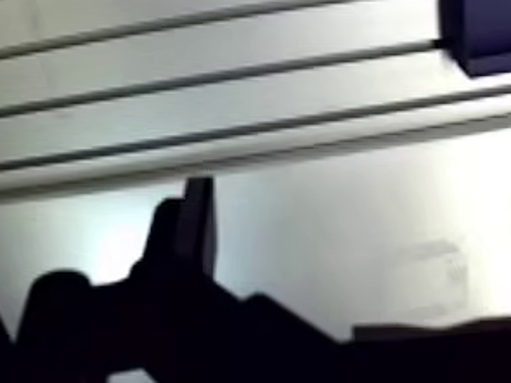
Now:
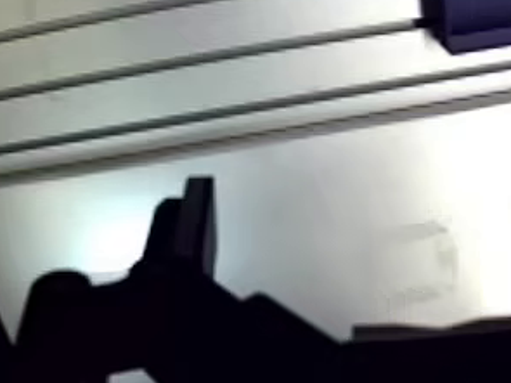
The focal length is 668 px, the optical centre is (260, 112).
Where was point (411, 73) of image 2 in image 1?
[427, 94]
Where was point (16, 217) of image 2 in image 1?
[23, 232]
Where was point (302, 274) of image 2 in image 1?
[312, 291]
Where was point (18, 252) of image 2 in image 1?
[25, 264]
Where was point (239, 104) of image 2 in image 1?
[252, 124]
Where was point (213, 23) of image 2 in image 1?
[227, 42]
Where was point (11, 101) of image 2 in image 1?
[18, 117]
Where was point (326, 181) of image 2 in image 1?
[339, 200]
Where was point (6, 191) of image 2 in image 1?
[13, 207]
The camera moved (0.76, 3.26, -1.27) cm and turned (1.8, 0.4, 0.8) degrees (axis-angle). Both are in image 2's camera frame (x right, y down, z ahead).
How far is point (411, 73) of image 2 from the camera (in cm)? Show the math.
In image 1: (427, 94)
Lens distortion: small
With the camera's turn undone = (427, 94) rotated by (-1.8, -0.4, -0.8) degrees = (422, 113)
Disparity in y = 113 − 73 = 40 px
Pixels from centre = 113 − 112 = 1 px
Depth = (focal length × move down − pixels from centre × move ahead) / disparity = (668 × 3.26 − 1 × (-1.27)) / 40 = (2177.68 − (-1.27)) / 40 = 2178.95 / 40 = 54.5 cm
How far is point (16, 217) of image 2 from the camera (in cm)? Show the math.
In image 1: (23, 232)
Lens distortion: too large to triangulate
Estimated depth ≈ 57.0 cm
